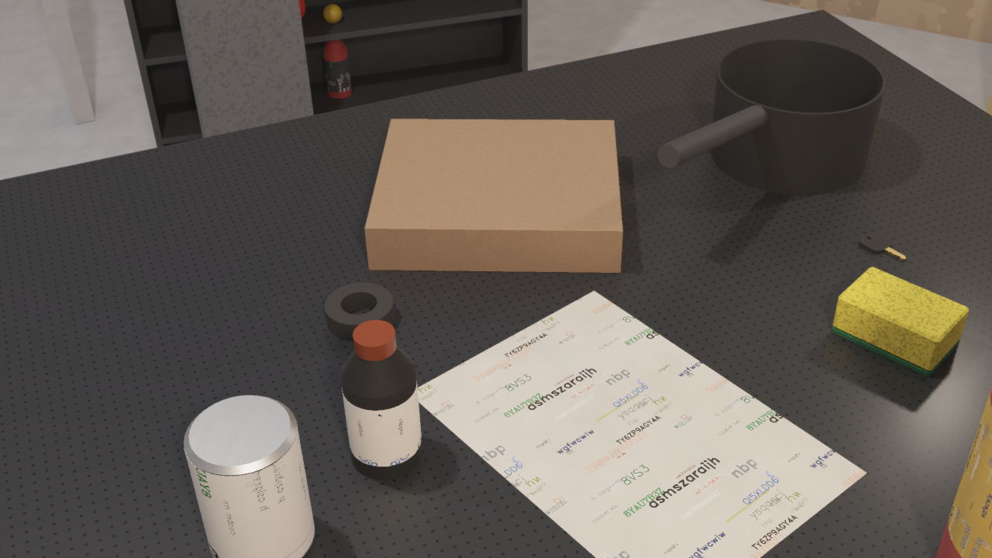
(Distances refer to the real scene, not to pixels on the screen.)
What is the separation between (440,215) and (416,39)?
162.9 cm

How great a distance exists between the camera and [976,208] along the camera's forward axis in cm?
113.6

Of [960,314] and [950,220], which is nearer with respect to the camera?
[960,314]

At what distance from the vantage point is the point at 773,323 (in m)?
1.00

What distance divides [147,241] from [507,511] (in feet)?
1.63

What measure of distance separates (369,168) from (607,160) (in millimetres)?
263

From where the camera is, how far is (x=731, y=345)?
975 mm

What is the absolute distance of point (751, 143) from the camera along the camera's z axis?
1147 millimetres

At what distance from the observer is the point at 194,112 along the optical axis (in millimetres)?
2491

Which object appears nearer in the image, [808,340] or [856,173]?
[808,340]

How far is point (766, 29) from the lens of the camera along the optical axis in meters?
1.48

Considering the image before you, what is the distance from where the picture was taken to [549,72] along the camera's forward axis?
1.39 metres

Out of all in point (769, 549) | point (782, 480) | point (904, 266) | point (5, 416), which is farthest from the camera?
point (904, 266)

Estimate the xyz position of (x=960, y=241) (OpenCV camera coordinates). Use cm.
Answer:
(44.6, -3.6, 109.1)

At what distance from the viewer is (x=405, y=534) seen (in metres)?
0.82

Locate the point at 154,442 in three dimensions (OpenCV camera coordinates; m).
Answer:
(-0.269, 0.129, 0.894)

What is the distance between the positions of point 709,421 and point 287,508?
13.45 inches

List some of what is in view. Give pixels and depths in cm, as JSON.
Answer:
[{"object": "can", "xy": [250, 479], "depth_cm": 72.6}]
